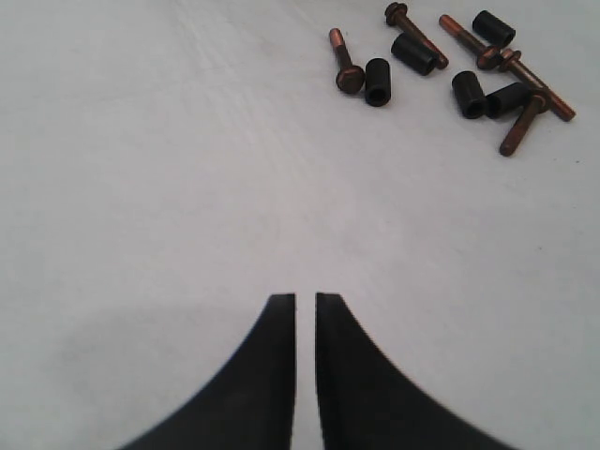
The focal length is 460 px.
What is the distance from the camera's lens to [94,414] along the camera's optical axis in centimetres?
16.5

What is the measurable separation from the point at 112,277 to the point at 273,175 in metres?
0.097

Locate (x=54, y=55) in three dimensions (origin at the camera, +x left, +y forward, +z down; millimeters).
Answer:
(150, 285, -91)

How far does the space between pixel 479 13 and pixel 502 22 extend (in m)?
0.021

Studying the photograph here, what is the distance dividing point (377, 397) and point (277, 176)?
0.189m

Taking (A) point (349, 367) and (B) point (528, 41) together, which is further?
(B) point (528, 41)

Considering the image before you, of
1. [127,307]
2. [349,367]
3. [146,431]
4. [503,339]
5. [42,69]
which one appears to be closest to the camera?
[349,367]

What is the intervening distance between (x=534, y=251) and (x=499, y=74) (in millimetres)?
173

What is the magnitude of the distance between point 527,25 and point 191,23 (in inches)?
11.88

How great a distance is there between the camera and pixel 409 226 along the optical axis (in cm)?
24.7

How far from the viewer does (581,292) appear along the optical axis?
0.788ft

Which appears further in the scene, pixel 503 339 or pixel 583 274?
pixel 583 274

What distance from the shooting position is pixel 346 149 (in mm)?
278

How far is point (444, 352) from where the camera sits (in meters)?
0.204

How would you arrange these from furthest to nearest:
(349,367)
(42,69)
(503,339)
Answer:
1. (42,69)
2. (503,339)
3. (349,367)

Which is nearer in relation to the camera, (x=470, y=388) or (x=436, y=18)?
(x=470, y=388)

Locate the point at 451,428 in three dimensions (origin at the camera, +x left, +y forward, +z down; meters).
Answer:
(-0.020, 0.062, 0.030)

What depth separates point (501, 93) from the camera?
1.040 ft

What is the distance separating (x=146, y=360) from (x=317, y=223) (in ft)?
0.336

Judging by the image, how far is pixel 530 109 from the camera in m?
0.319

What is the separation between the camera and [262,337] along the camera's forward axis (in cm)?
9.2

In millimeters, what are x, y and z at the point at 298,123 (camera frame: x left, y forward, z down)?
(1, 285, -50)

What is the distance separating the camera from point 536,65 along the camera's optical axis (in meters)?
0.383
